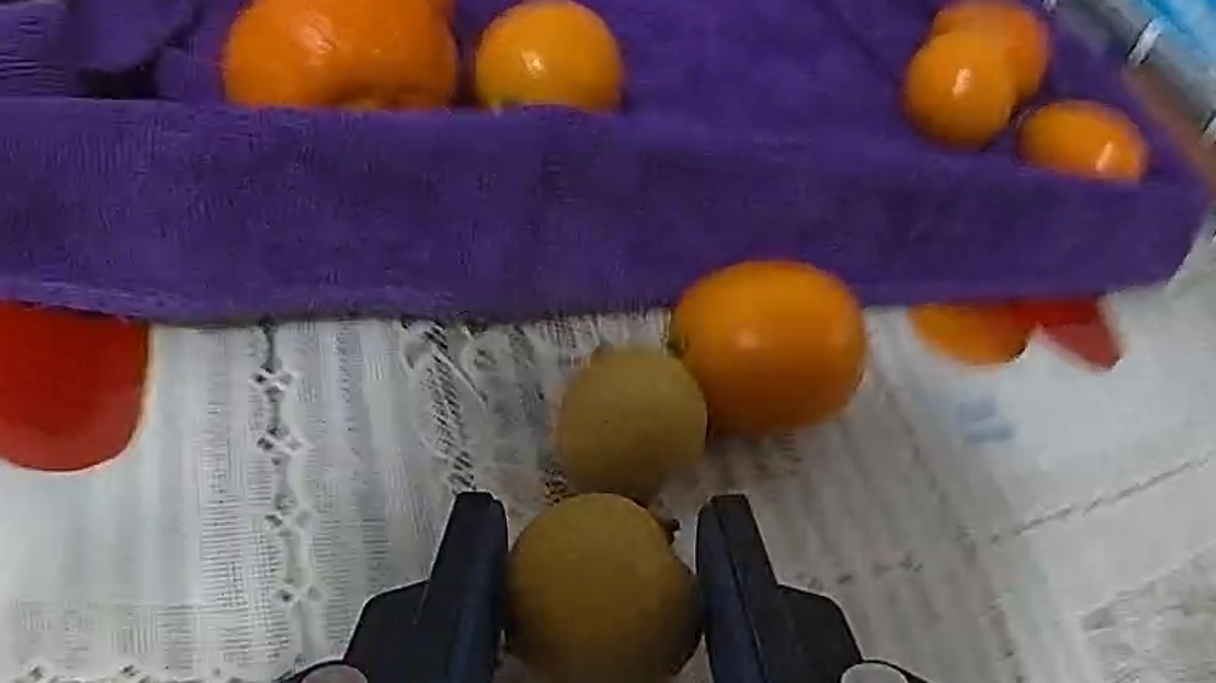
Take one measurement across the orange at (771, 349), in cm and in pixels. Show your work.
True span ~ 3.1 cm
Edges: (749, 260), (791, 428)
Span in pixels = sqrt((791 - 749)**2 + (428 - 260)**2) = 173 px
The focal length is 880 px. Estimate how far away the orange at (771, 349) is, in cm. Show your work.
Distance = focal length * true span / span in pixels = 880 * 3.1 / 173 = 15.8 cm
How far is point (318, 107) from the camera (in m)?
0.140
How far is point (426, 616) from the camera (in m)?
0.091
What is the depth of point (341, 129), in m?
0.130
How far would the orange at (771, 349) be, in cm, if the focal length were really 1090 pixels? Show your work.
Distance = focal length * true span / span in pixels = 1090 * 3.1 / 173 = 19.5 cm
